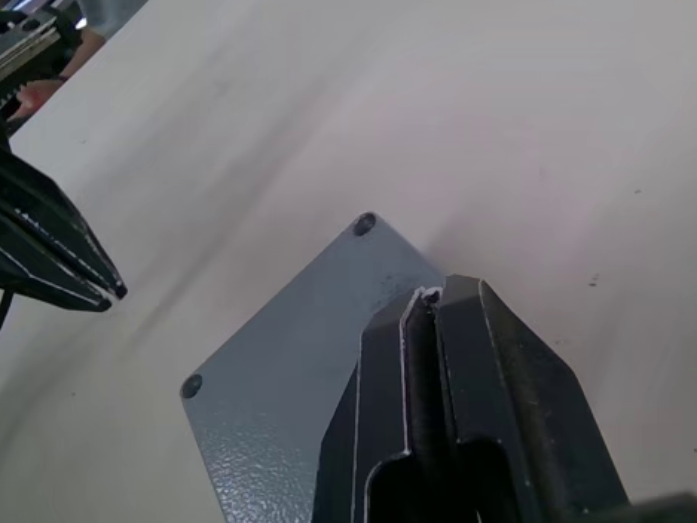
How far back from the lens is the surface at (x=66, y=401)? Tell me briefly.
Around 27.9 centimeters.
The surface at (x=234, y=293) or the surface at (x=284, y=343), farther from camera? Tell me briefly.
I'd go with the surface at (x=234, y=293).
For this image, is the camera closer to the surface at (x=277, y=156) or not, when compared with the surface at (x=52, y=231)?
No.
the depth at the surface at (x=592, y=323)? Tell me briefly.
I'd say 15.3 centimeters.
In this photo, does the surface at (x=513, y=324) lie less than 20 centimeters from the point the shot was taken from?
Yes.
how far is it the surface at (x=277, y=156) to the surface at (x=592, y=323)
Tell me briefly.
Straight line: 18.4 centimeters.
